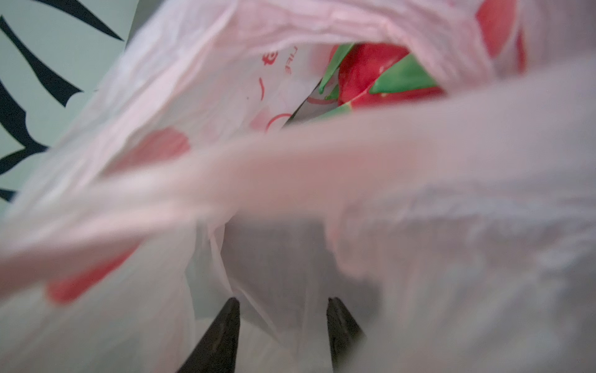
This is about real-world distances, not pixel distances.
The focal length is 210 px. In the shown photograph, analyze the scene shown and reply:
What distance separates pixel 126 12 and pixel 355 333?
61.7 cm

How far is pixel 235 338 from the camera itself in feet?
0.297

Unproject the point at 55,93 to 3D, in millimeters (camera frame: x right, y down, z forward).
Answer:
(-392, -149, 351)

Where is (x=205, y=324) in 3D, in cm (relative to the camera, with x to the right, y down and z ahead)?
(-7.3, 11.2, 18.4)

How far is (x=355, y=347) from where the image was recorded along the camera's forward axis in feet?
0.214

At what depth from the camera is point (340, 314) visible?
8.0 cm

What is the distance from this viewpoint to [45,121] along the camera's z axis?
342 mm

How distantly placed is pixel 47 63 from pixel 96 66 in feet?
0.211

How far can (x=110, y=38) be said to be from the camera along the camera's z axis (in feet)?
1.318

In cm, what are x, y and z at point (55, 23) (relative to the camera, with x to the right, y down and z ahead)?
(-38.6, -25.4, 34.5)

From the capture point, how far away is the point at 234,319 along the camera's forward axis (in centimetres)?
8.4

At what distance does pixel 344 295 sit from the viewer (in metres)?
0.161

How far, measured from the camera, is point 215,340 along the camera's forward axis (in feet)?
0.222

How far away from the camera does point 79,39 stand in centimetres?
36.9
